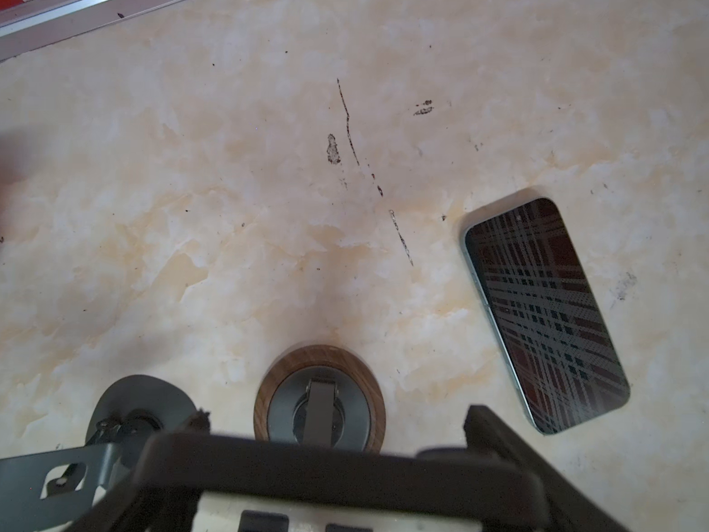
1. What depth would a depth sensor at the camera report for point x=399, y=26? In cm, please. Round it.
24cm
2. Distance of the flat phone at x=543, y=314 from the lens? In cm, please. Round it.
22cm
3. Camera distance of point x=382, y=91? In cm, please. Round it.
23cm
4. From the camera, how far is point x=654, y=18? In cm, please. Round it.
24cm
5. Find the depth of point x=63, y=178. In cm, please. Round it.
22cm
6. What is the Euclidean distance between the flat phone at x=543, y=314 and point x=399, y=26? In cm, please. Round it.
23cm
